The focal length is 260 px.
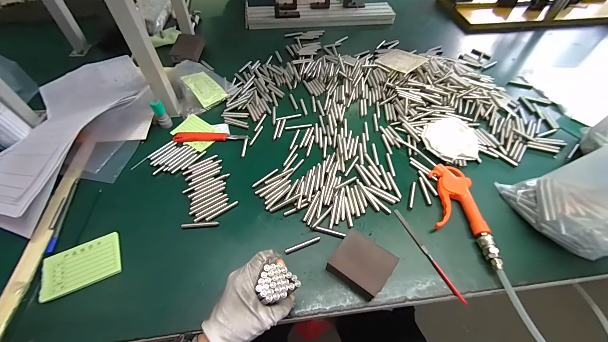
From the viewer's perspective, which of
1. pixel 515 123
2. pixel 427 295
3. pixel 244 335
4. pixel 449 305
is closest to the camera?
pixel 244 335

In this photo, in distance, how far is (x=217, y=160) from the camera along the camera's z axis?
51.2 centimetres

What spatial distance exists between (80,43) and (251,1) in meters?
0.605

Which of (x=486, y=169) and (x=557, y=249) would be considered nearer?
(x=557, y=249)

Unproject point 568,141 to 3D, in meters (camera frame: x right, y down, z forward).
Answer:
(0.577, -0.065, 0.577)

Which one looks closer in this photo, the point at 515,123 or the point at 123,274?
the point at 123,274

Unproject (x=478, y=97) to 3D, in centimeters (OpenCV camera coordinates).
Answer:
(41.8, -17.5, 63.4)

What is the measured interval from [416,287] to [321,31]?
30.79 inches

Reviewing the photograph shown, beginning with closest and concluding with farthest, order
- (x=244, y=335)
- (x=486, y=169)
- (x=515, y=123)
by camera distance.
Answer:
(x=244, y=335)
(x=486, y=169)
(x=515, y=123)

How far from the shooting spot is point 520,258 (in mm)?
420

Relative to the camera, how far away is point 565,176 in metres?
0.385

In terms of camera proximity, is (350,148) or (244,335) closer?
(244,335)

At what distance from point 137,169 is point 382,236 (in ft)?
1.509

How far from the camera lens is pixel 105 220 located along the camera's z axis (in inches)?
18.06

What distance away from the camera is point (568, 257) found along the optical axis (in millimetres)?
414

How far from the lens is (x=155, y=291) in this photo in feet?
1.919

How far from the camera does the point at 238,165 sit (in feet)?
1.669

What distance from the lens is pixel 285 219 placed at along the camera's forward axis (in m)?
0.439

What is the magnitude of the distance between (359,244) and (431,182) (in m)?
0.199

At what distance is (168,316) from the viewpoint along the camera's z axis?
60.7 centimetres

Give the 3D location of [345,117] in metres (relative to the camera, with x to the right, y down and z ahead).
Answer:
(0.093, -0.120, 0.597)

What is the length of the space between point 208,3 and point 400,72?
840mm

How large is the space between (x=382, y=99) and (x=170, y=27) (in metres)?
0.715
